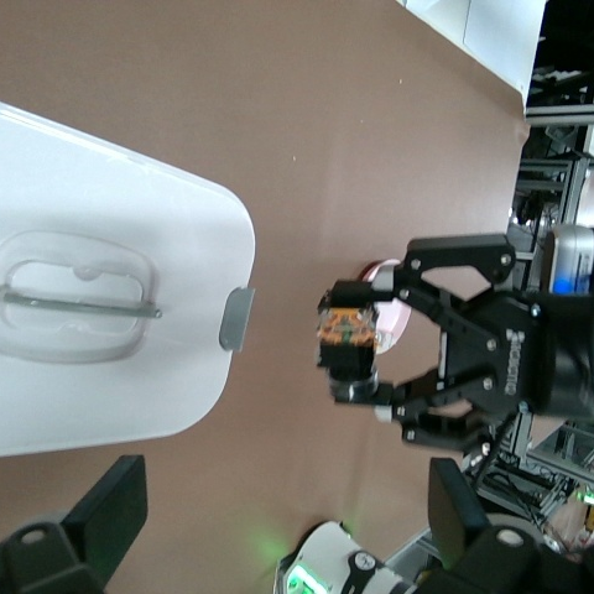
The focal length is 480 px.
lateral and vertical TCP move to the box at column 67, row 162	Left: 16.4 centimetres, up: 14.4 centimetres.
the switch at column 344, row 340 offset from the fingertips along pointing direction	12.4 centimetres.
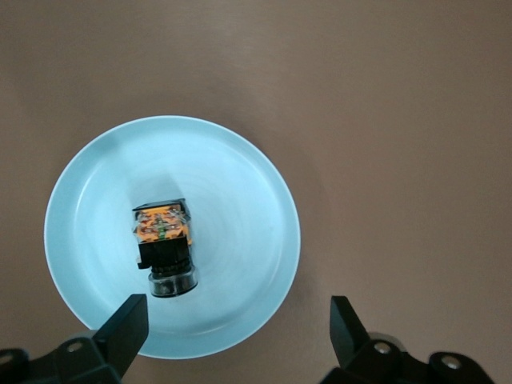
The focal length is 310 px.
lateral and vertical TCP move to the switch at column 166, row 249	Left: 5.4 centimetres, up: 2.0 centimetres.
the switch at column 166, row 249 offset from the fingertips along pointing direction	5.5 centimetres.
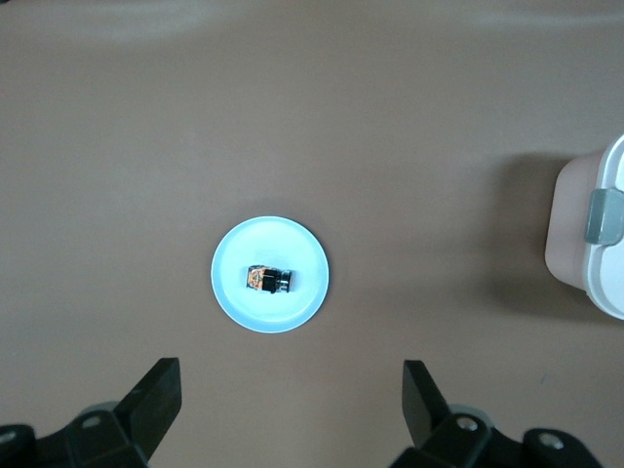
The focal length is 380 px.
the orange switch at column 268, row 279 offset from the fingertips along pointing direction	41.4 centimetres.
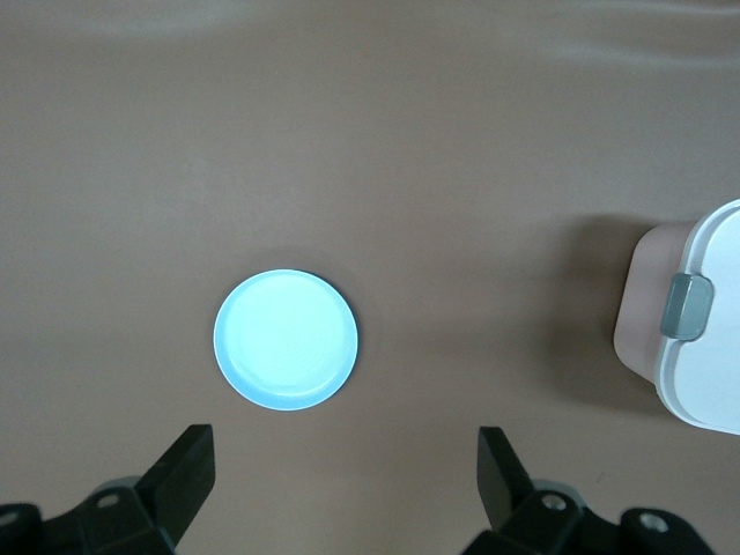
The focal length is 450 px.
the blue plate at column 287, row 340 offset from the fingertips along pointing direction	42.7 centimetres.
